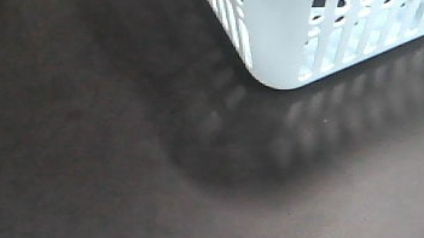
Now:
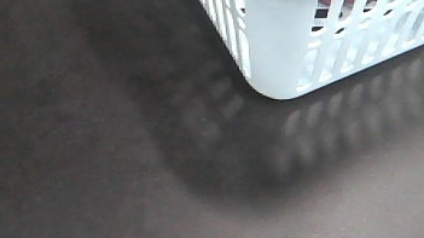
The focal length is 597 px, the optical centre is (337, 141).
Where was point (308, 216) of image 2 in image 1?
[319, 209]
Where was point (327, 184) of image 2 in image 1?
[338, 176]
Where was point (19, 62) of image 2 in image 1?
[29, 59]
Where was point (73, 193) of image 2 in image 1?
[85, 189]
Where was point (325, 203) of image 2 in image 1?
[336, 196]
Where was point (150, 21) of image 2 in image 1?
[158, 16]
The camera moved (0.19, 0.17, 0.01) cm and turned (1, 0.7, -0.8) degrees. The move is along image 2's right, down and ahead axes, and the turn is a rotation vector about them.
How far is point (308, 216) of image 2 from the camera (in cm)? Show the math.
Same point in image 1: (319, 209)
Lens distortion: small
Without the rotation = (319, 209) rotated by (-1, -0.7, 0.8) degrees = (311, 219)
Parallax in x = 311 - 308 = 3 px, too small to triangulate
Estimated depth ≈ 36.0 cm
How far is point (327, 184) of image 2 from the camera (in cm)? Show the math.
Same point in image 1: (338, 176)
Lens distortion: small
Without the rotation = (338, 176) rotated by (-1, -0.7, 0.8) degrees = (330, 186)
Parallax in x = 330 - 327 = 3 px, too small to triangulate
Estimated depth ≈ 37.3 cm
